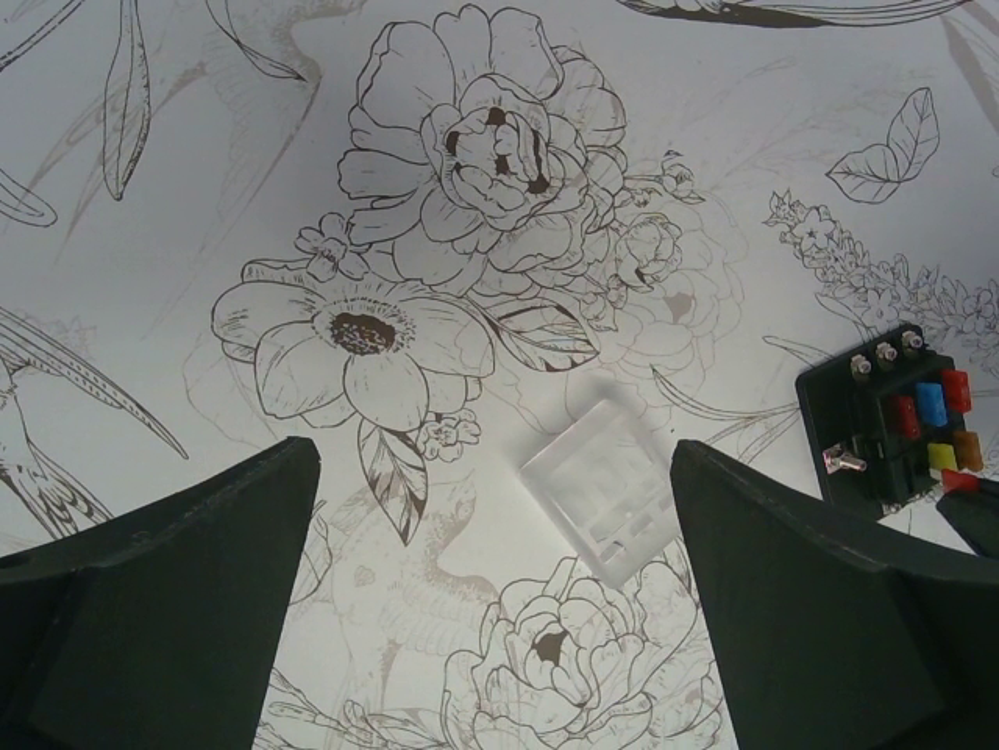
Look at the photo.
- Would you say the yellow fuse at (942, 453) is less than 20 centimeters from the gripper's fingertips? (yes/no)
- no
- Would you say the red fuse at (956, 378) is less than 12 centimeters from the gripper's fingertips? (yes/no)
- no
